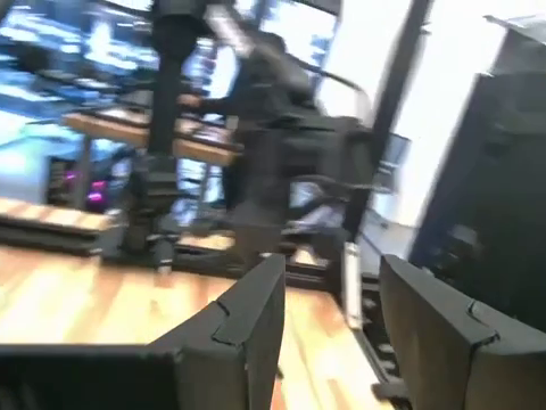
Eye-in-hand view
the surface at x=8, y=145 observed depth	3.572 m.
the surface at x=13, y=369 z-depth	0.038 m.
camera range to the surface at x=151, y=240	0.646 m.
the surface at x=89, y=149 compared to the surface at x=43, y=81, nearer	The surface at x=89, y=149.
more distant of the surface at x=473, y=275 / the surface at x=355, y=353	The surface at x=473, y=275.
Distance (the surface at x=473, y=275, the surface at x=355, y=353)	0.345 m.
